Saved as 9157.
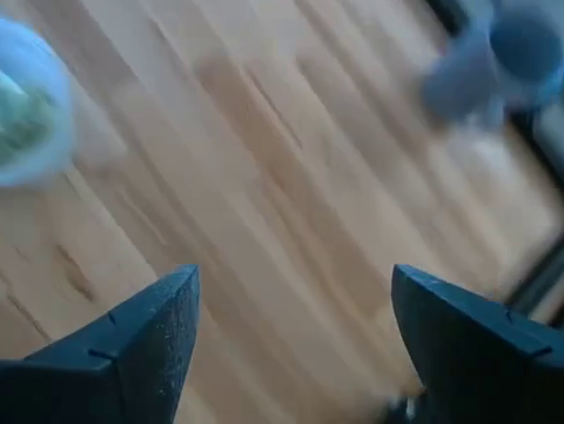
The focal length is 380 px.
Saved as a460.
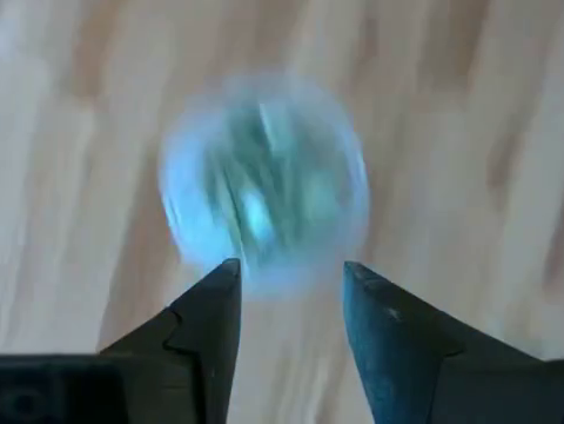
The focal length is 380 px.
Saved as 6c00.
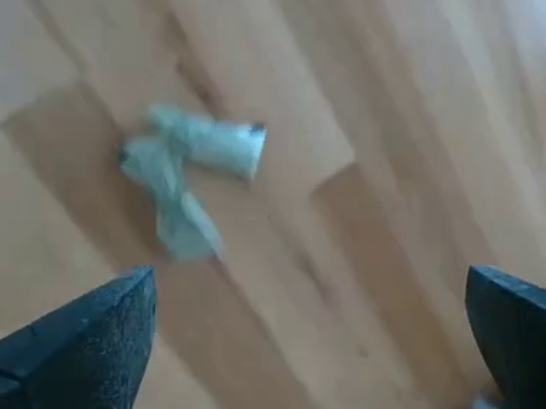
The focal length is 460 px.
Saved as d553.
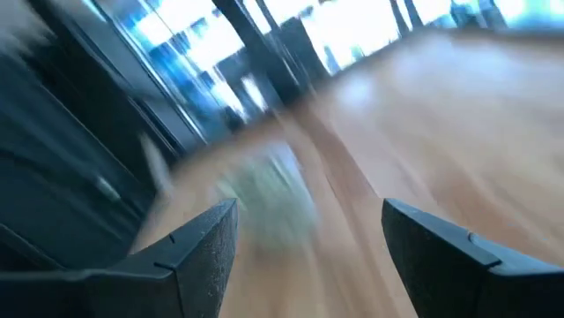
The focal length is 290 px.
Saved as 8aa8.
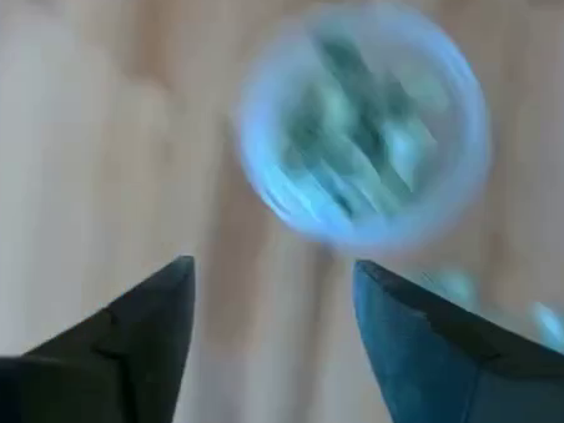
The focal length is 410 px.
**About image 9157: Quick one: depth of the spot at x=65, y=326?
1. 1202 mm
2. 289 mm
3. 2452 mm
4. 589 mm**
2. 289 mm

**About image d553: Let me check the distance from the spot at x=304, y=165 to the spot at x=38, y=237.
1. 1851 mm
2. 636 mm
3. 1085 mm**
1. 1851 mm

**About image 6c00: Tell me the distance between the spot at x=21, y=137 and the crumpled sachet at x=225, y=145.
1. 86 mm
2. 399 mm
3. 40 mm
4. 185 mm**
1. 86 mm

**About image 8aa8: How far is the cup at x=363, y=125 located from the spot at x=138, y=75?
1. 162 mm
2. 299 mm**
1. 162 mm

